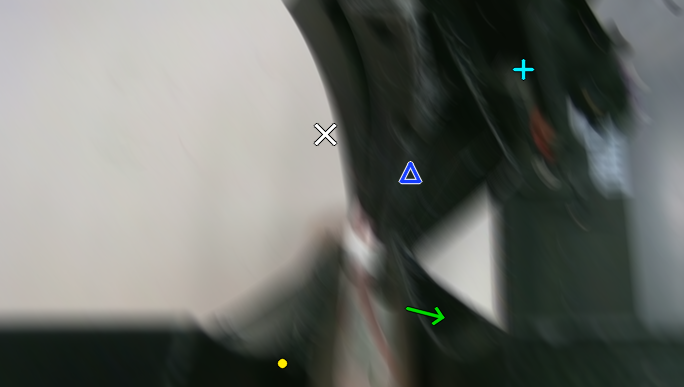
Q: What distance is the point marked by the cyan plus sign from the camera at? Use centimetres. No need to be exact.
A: It's about 13 centimeters away.
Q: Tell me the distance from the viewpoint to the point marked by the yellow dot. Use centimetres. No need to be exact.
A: About 4 centimeters from the camera.
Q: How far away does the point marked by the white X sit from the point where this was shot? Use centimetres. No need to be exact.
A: About 49 centimeters.
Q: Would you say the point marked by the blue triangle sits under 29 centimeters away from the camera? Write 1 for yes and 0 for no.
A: 1
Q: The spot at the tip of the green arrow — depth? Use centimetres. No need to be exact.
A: Maybe 8 centimeters.
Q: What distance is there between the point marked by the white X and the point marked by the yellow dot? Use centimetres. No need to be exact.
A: About 45 centimeters, straight-line.
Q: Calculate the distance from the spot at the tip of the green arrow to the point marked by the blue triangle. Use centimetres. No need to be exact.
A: 7 centimeters or so.
